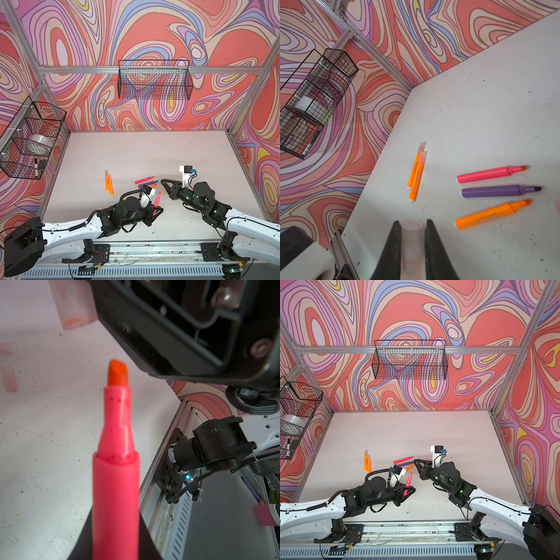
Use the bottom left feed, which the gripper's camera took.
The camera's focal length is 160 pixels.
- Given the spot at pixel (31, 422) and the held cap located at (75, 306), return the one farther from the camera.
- The spot at pixel (31, 422)
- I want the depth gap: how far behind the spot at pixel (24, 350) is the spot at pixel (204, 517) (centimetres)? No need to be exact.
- 17 cm
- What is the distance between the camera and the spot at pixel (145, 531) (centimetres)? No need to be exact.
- 6 cm
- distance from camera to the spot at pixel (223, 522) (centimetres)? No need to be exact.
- 45 cm
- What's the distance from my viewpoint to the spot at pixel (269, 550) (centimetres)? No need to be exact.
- 58 cm
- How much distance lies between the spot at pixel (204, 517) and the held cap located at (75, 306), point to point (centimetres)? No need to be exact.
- 46 cm
